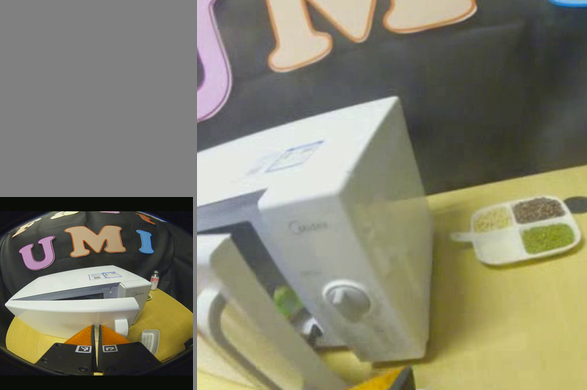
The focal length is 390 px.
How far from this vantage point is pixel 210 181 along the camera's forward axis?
412mm

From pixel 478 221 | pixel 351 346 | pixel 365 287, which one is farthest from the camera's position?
pixel 478 221

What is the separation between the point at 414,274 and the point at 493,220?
209 millimetres

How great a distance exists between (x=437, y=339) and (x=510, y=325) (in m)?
0.089

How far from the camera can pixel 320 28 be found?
58.3cm

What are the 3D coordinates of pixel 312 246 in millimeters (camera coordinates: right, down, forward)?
(-68, 47, 311)

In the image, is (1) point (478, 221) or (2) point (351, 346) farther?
(1) point (478, 221)

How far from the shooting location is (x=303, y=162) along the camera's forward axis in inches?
14.02

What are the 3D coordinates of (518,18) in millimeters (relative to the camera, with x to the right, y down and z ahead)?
(186, -337, 539)

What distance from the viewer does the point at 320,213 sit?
0.293 meters

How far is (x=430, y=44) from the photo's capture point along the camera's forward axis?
1.909 feet

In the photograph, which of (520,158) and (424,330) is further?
(520,158)

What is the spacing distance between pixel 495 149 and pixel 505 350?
1.379 ft

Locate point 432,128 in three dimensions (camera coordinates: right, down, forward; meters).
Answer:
(0.068, -0.133, 0.656)

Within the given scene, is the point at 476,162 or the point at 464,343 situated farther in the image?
the point at 476,162

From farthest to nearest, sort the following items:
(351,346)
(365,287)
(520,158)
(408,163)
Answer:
(520,158), (408,163), (351,346), (365,287)

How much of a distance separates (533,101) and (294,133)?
401 millimetres

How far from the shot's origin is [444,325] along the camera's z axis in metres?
0.427

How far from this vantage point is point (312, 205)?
0.291 meters

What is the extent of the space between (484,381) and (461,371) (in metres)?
0.030

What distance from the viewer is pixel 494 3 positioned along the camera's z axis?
531 millimetres

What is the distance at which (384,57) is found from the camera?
23.69 inches

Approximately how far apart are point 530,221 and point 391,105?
278 mm
